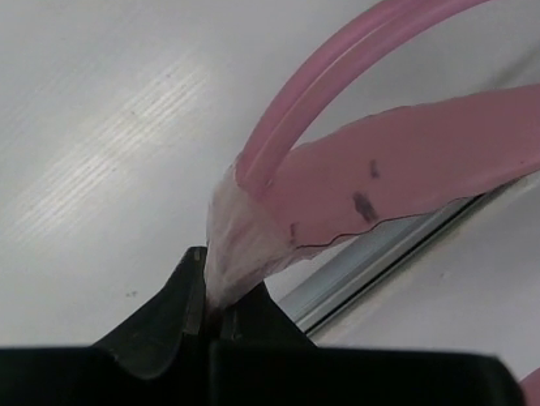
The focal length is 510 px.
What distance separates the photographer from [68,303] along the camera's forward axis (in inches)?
15.96

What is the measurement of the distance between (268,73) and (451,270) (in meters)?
0.21

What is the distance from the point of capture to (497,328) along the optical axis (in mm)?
432

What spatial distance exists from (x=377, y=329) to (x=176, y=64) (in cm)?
26.3

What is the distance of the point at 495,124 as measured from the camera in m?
0.11

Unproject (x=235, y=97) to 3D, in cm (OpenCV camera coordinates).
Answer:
(-2.6, -7.8, 37.6)

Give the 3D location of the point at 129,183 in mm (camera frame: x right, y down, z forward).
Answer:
(-107, -15, 386)

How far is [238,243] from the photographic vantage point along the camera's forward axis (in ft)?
0.34

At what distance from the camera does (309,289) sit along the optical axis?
0.42 m

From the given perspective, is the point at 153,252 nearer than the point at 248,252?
No

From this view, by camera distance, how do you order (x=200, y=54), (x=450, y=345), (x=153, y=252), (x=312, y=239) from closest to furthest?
(x=312, y=239), (x=200, y=54), (x=153, y=252), (x=450, y=345)

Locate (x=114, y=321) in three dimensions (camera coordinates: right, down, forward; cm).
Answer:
(-12.7, 9.7, 41.2)

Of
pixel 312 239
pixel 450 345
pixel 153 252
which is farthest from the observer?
pixel 450 345

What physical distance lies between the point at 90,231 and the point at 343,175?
0.33m

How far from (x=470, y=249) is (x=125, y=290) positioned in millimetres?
277

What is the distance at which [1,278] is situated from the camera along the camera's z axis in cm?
39.6

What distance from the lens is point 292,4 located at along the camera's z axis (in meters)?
0.36

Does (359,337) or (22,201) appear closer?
(22,201)

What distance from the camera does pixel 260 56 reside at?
0.37 metres

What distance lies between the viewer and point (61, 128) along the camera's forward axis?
372 mm

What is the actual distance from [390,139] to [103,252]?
331mm

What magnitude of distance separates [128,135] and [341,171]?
0.982ft

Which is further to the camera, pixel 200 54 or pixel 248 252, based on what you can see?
pixel 200 54
